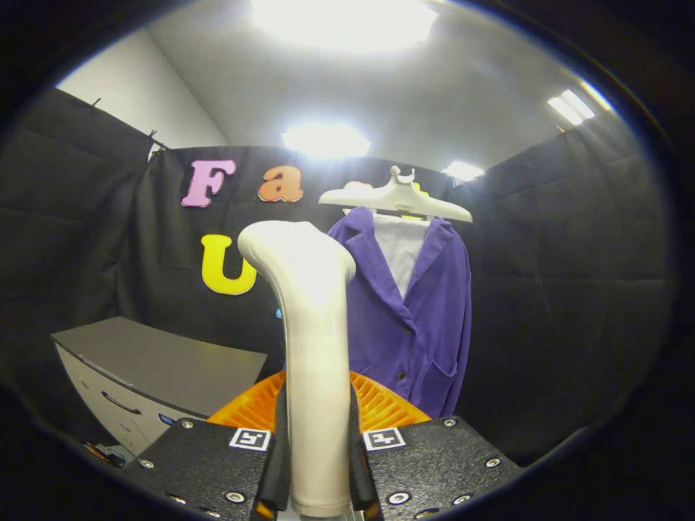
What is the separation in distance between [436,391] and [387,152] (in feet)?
10.842

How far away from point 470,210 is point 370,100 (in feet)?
6.179

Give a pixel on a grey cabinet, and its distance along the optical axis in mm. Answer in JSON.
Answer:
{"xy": [159, 373], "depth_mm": 307}

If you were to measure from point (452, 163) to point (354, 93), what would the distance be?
1906 mm

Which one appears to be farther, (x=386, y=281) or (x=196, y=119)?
(x=196, y=119)

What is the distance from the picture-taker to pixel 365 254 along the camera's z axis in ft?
1.520

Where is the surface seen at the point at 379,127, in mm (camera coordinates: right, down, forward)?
(447, -1852, 2459)

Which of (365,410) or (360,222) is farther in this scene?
(360,222)

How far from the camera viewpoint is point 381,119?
230.1 centimetres

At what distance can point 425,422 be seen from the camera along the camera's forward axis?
6.4cm

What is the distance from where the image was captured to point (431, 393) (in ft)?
1.398

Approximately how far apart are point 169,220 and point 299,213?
66.6 centimetres

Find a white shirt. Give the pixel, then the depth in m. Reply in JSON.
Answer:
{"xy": [399, 254], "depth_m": 0.505}

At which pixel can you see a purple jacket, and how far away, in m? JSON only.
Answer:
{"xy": [420, 318], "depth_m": 0.460}

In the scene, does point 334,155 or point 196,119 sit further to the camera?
point 196,119

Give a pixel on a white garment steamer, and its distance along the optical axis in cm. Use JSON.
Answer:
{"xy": [311, 340], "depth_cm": 10.8}

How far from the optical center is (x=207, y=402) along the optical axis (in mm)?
281

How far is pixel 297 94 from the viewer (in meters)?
1.879

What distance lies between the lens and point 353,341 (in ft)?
1.484

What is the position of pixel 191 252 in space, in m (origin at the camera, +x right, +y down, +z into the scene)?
(-0.718, -0.048, 0.932)

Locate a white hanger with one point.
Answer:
(397,197)

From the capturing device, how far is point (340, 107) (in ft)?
6.947
